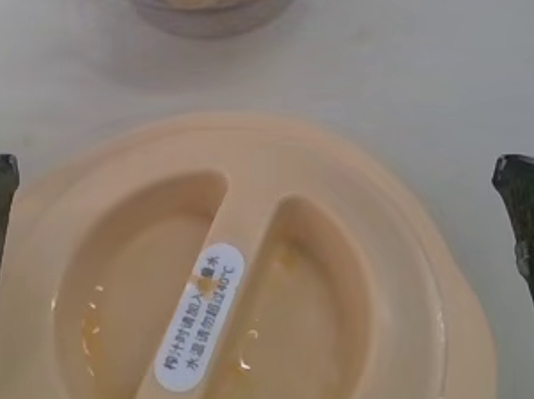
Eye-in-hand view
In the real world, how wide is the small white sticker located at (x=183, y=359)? Around 1.1 cm across.
